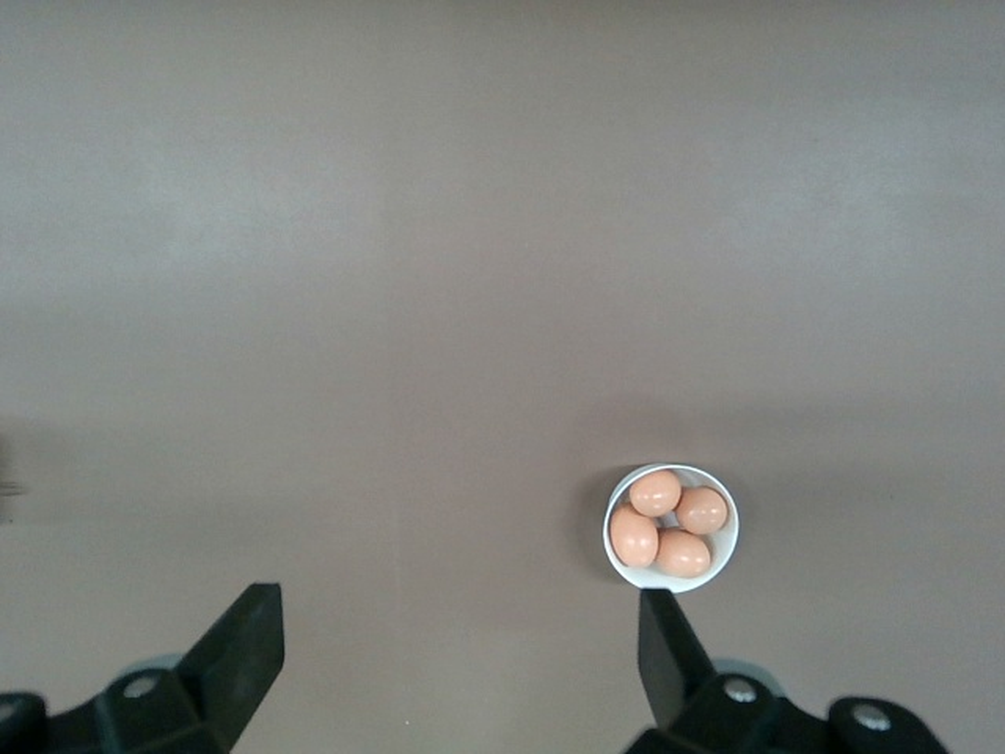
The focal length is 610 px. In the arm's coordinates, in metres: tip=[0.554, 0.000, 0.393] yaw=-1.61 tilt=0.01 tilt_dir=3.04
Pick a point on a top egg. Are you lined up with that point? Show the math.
Top egg: at (654, 494)
Going straight down, the gripper lands at: (490, 390)
Gap right in the picture ≈ 0.139 m
Gap up in the picture ≈ -0.085 m
Picture right, in the arm's axes = (cos(yaw), sin(yaw)) = (cos(-1.61), sin(-1.61)) = (-0.039, -0.999)
Picture up, in the arm's axes = (-sin(yaw), cos(yaw)) = (0.999, -0.039)
Move = gap right × picture right + gap up × picture up = 0.139 × (-0.039, -0.999) + (-0.085) × (0.999, -0.039) = (-0.090, -0.136) m
Target = tip + move = (0.554, 0.000) + (-0.090, -0.136) = (0.464, -0.136) m
Length of the move = √((-0.090)² + (-0.136)²) = 0.163 m
Lined up (within 0.02 m)? 0.163 ≥ 0.02, so no
